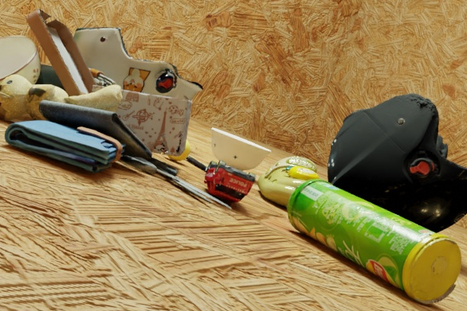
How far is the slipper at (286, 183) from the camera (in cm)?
115.5
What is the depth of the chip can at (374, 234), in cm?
80.9
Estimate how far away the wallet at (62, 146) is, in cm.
76.1
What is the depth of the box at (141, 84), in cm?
101.3
